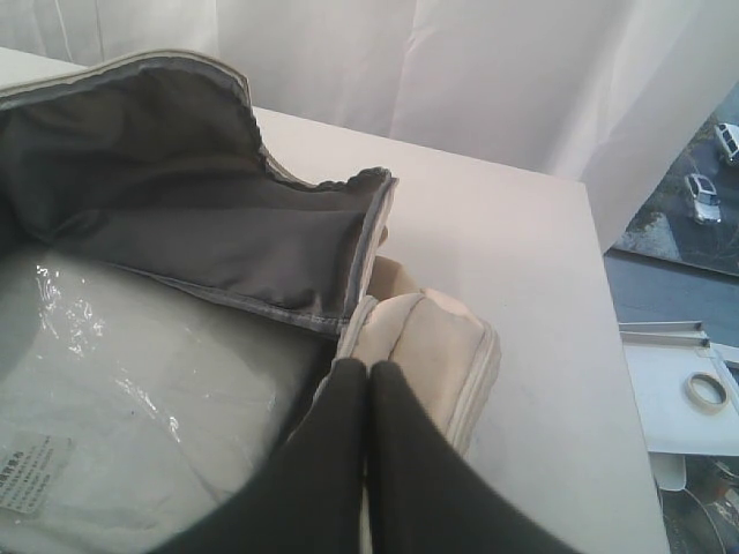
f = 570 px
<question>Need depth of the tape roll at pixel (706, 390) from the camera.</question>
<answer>The distance from the camera to the tape roll at pixel (706, 390) comes out to 135 cm.</answer>
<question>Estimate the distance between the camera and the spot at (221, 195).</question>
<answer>From the look of it, the spot at (221, 195) is 46 cm from the camera.</answer>
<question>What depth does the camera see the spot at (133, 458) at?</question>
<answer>Measured from the camera, the spot at (133, 458) is 34 cm away.</answer>
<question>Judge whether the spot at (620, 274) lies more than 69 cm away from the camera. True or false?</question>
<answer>True.</answer>
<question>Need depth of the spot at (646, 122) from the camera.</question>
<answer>Measured from the camera, the spot at (646, 122) is 76 cm away.</answer>
